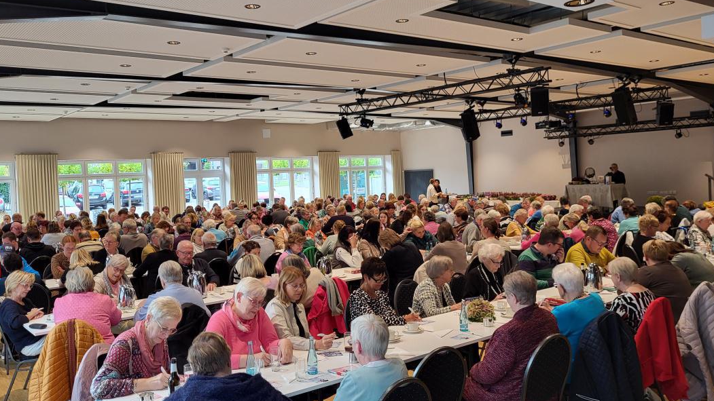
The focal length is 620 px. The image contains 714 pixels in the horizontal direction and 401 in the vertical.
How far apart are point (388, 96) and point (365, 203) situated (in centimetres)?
277

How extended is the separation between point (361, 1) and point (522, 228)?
18.3 ft

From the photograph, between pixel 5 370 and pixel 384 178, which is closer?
pixel 5 370

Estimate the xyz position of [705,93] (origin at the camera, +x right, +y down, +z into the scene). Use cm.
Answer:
(832, -257, 1516)

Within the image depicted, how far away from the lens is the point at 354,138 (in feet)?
73.4

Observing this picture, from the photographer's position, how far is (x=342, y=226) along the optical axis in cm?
922

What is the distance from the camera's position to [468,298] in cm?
491

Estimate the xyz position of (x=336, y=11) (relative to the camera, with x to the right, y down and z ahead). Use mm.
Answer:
(-197, -1811, 5962)

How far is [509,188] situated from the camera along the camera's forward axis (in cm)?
2145

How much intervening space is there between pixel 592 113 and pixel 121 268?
1685cm

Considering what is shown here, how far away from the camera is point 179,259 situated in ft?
21.6

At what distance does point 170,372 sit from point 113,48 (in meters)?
5.15

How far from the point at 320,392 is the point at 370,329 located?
1169 millimetres

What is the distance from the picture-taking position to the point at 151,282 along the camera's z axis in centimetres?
688

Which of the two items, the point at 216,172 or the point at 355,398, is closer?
the point at 355,398

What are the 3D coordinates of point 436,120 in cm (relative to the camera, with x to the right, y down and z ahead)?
(255, -258, 2012)

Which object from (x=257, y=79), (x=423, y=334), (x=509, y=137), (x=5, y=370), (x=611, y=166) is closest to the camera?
(x=423, y=334)

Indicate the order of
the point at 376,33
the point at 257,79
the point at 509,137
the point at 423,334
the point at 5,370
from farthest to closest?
the point at 509,137
the point at 257,79
the point at 376,33
the point at 5,370
the point at 423,334

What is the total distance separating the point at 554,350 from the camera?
346 cm

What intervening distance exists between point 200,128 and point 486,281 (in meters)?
14.8

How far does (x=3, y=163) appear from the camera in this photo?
15.4 m

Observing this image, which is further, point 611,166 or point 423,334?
point 611,166

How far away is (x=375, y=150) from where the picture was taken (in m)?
23.2
